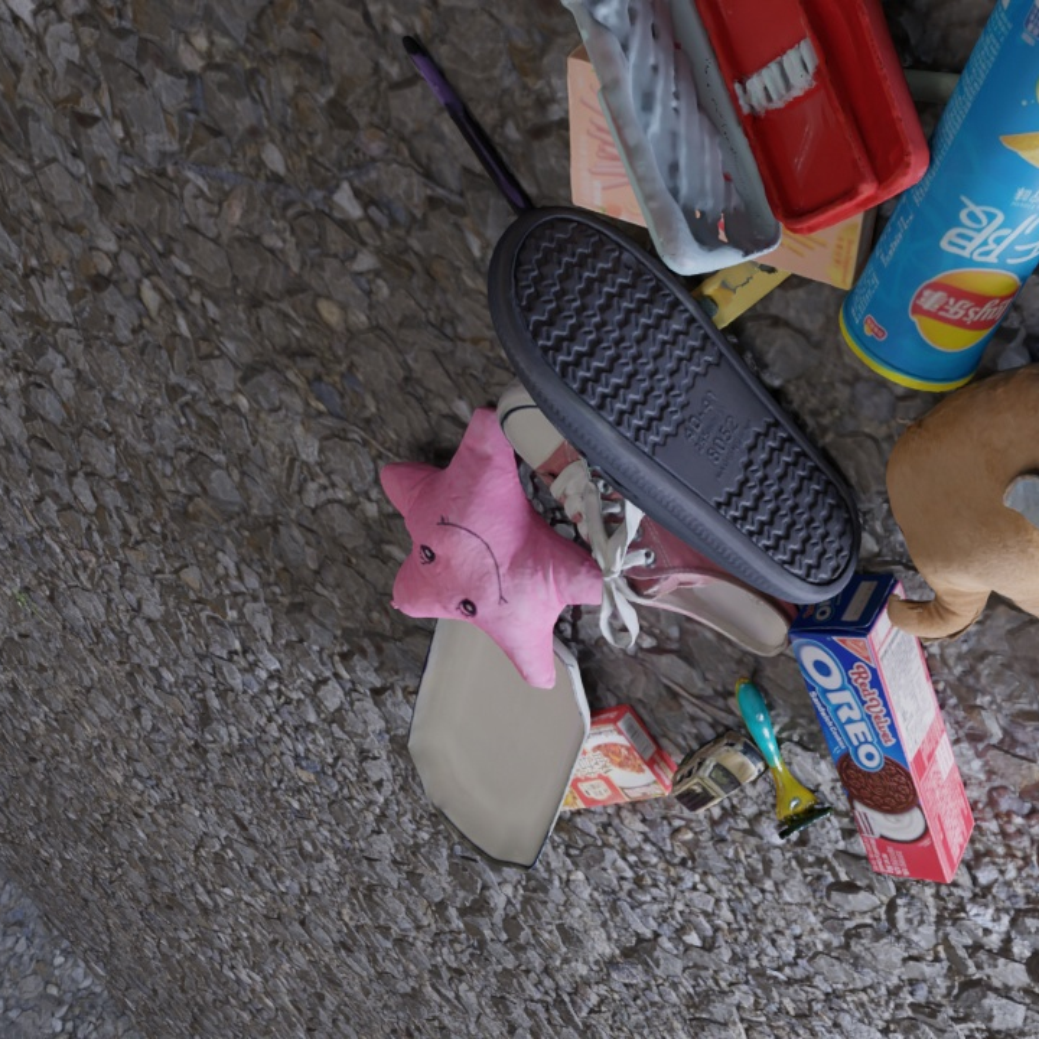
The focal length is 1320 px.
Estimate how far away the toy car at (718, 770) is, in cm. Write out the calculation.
Opposite edges: (674, 798), (755, 745)
Actual span across the line of sight ≈ 7.0 cm
Apparent span = √((755 - 674)² + (798 - 745)²) = 97 px
Distance from the camera = focal length · actual span / apparent span = 1320 · 7.0 / 97 = 95.3 cm
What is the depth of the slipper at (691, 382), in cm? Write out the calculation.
Opposite edges: (518, 217), (828, 599)
Actual span across the line of sight ≈ 26.9 cm
Apparent span = √((828 - 518)² + (599 - 217)²) = 492 px
Distance from the camera = focal length · actual span / apparent span = 1320 · 26.9 / 492 = 72.2 cm
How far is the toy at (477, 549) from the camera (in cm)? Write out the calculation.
Opposite edges: (399, 463), (550, 689)
Actual span across the line of sight ≈ 18.9 cm
Apparent span = √((550 - 399)² + (689 - 463)²) = 272 px
Distance from the camera = focal length · actual span / apparent span = 1320 · 18.9 / 272 = 91.7 cm
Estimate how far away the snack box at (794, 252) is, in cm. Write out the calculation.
Opposite edges: (567, 119), (853, 282)
Actual span across the line of sight ≈ 15.9 cm
Apparent span = √((853 - 567)² + (282 - 119)²) = 329 px
Distance from the camera = focal length · actual span / apparent span = 1320 · 15.9 / 329 = 63.8 cm
